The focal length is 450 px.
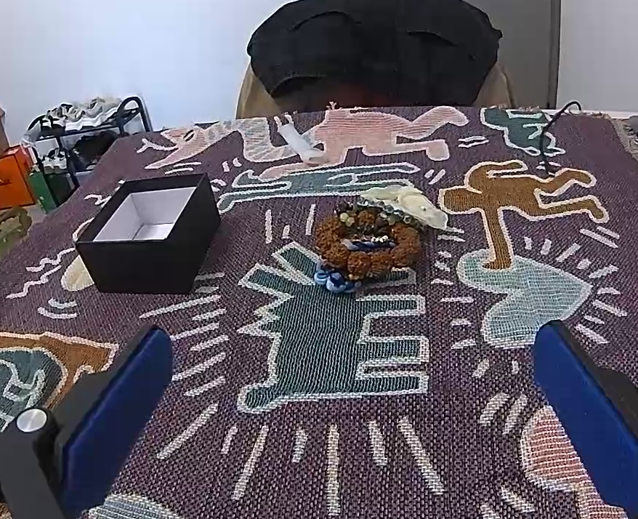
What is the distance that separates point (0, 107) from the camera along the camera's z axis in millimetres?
2042

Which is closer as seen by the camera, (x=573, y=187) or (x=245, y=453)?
(x=245, y=453)

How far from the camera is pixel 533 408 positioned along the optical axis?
252mm

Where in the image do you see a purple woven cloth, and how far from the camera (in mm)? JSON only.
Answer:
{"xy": [349, 425], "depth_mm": 271}

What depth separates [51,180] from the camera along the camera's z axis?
2082 millimetres

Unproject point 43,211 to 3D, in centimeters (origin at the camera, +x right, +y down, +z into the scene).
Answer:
(-157.7, -21.8, 220.0)

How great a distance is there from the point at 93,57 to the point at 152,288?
6.502ft

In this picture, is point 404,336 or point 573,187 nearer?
point 404,336

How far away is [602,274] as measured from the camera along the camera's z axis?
32.7 centimetres

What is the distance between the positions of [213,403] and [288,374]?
0.186ft

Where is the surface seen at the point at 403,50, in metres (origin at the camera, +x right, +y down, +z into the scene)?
(0.151, -0.376, 0.736)

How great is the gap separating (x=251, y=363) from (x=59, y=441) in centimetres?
25.7

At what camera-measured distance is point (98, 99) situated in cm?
187.4

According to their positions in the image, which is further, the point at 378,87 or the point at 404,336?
the point at 378,87

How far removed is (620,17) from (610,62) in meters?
0.18

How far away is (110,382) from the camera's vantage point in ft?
0.29

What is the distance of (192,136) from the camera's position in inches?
25.80

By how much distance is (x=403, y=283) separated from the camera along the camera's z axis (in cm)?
36.7
